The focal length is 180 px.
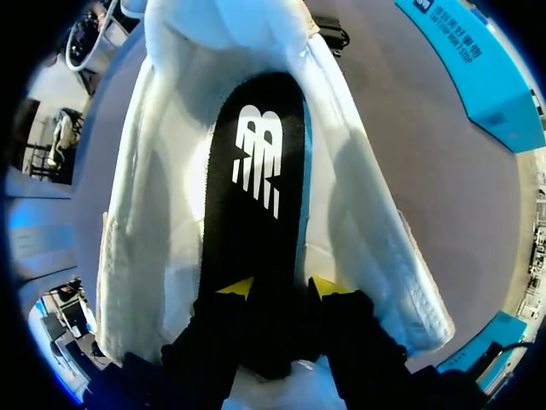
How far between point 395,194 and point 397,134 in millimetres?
56

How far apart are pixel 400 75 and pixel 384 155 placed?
0.12 meters

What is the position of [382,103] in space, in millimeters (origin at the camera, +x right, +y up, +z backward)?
(91, 99, -128)

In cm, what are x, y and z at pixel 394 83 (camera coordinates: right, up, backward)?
(11.6, 13.4, -12.8)

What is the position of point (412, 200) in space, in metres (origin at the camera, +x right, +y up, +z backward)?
(0.112, 0.009, -0.129)

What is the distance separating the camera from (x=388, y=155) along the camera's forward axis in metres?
0.13

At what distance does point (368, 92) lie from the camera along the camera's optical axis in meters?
0.13

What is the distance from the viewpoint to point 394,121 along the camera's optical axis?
129mm

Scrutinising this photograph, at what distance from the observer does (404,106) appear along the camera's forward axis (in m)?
0.13

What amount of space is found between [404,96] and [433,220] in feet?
0.43

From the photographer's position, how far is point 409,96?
0.13m

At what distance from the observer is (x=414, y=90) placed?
0.417 ft

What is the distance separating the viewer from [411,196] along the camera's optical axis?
129mm

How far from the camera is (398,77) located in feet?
0.42

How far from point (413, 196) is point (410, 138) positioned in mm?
55

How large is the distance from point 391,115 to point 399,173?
56mm

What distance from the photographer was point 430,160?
0.13 metres

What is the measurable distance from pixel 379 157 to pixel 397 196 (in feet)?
0.12
